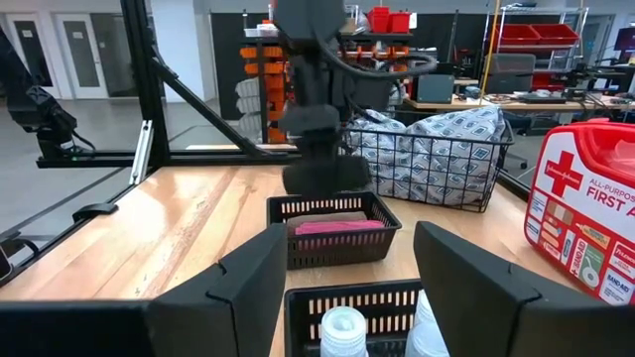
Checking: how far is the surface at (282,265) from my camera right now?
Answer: I'd estimate 94mm.
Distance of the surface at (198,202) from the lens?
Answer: It's 569mm away.
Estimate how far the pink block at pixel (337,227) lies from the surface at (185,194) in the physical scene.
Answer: The distance is about 352mm.
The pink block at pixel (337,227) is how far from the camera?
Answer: 385mm or so.
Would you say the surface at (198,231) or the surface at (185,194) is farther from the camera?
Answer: The surface at (185,194) lies farther out.
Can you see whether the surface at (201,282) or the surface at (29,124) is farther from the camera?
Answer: The farther one is the surface at (29,124).
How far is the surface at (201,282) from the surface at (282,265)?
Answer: approx 32mm
